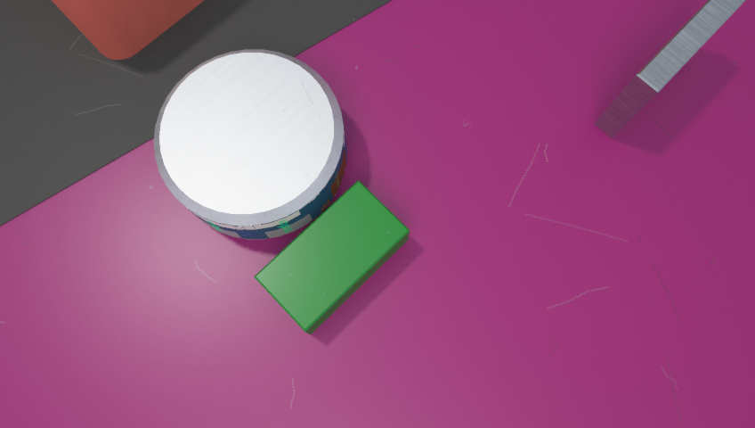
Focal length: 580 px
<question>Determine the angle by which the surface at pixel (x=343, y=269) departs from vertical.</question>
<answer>~90 deg</answer>
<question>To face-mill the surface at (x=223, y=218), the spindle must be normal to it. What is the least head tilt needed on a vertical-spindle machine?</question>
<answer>~46 deg</answer>
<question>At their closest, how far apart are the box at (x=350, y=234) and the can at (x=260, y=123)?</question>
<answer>~0.5 cm</answer>
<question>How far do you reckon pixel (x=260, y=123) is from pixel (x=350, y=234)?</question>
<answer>~6.3 cm</answer>
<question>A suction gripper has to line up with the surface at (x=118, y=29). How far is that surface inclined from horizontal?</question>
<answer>~90 deg</answer>
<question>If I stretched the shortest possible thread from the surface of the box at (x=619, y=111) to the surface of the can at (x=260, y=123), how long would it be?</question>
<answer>~12.6 cm</answer>
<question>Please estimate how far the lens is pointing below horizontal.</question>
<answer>~75 deg</answer>
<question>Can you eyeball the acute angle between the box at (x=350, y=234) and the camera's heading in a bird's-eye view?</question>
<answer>~46 deg</answer>
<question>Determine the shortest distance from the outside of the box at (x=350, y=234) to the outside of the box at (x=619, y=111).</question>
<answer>~11.3 cm</answer>
